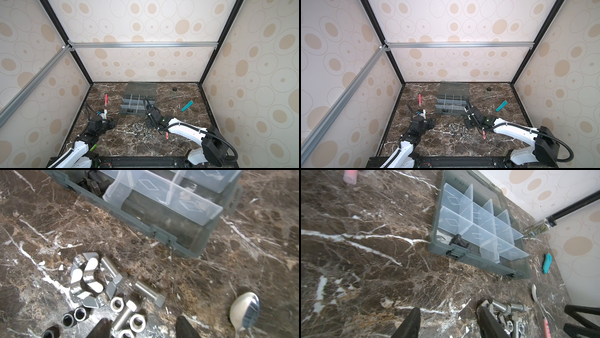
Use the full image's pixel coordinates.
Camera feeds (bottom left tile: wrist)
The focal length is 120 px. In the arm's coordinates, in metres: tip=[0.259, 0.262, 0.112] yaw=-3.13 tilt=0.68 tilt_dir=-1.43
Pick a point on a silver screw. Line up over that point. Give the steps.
Silver screw: at (122, 318)
Spot straight below the gripper: (148, 302)
Offset right in the image ≈ -0.038 m
Offset up in the image ≈ -0.019 m
Image right, in the arm's axes = (cos(yaw), sin(yaw)) = (cos(-3.13), sin(-3.13)) = (-1.000, -0.012)
Image up, in the arm's axes = (-sin(yaw), cos(yaw)) = (0.012, -1.000)
Move = offset right · image right + offset up · image up = -0.038 · (-1.000, -0.012) + (-0.019) · (0.012, -1.000) = (0.038, 0.019) m
Goal = tip + move = (0.259, 0.262) + (0.038, 0.019) = (0.297, 0.281) m
Distance to move = √(0.038² + 0.019²) = 0.042 m
Already lined up (within 0.02 m)? 0.042 ≥ 0.02, so no
